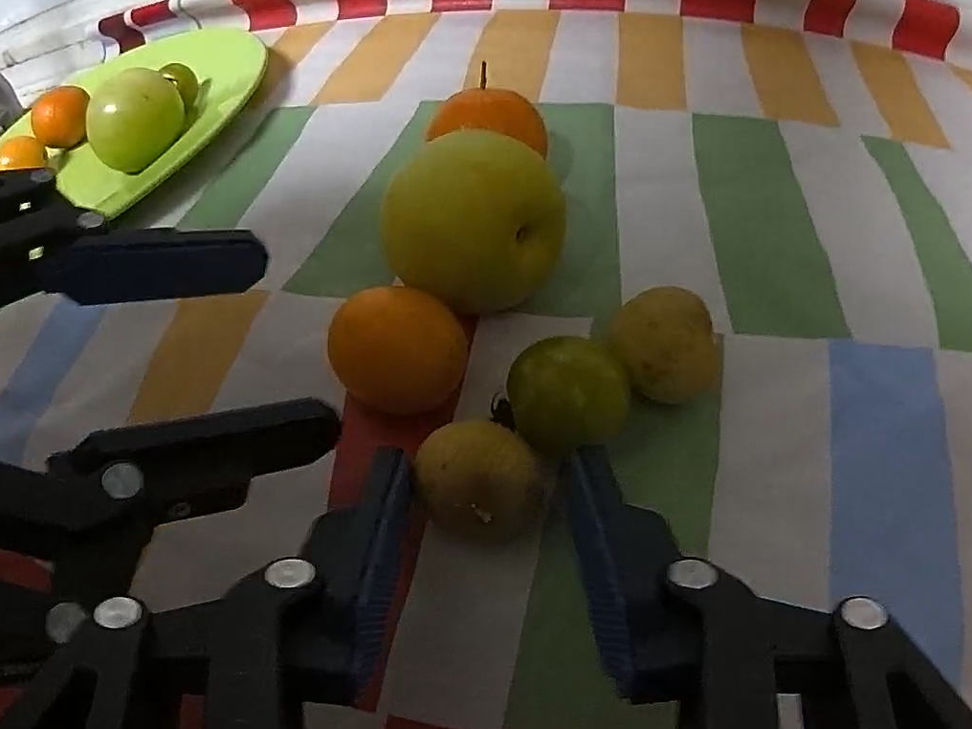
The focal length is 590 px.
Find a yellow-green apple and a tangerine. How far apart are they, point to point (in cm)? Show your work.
Yellow-green apple: at (472, 218), depth ≈ 13.8 cm
Tangerine: at (397, 347), depth ≈ 13.3 cm
Gap in the image plane ≈ 3.4 cm
Depth gap = 13.8 − 13.3 = 0.5 cm
Straight-line distance = √(gap in the image plane² + depth gap²) = √(3.4² + 0.5²) = 3.4 cm
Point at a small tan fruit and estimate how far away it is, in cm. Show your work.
Pixel: (663, 339)
Edges: (639, 294), (698, 394)
Apparent size = √((698 − 639)² + (394 − 294)²) = 116 px
True size ≈ 2.8 cm
Distance from the camera = focal length × true size / apparent size = 590 × 2.8 / 116 = 14.2 cm
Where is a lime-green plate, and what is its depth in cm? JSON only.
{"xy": [228, 62], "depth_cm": 27.8}
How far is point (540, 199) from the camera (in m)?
0.144
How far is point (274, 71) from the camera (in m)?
0.294
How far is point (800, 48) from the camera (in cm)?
26.4
